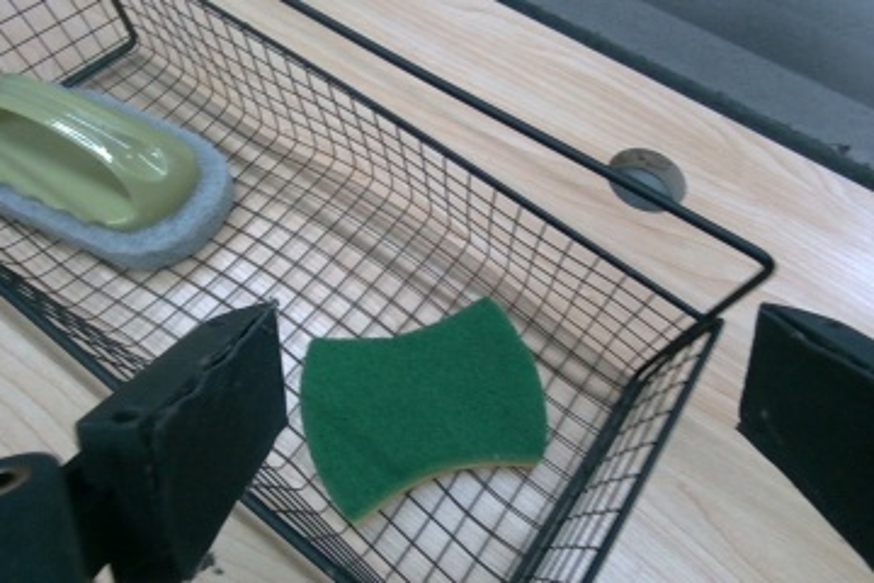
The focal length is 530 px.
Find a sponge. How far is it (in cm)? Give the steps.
Position in the image: (421, 399)
Edge pixels: (306, 439), (533, 366)
Size in the image = √((533 - 306)² + (439 - 366)²) = 238 px
Actual size ≈ 9.8 cm
Depth = focal length · actual size / size in the image = 530 · 9.8 / 238 = 21.8 cm
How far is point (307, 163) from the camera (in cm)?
30.2
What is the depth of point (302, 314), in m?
0.262
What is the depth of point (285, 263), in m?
0.274
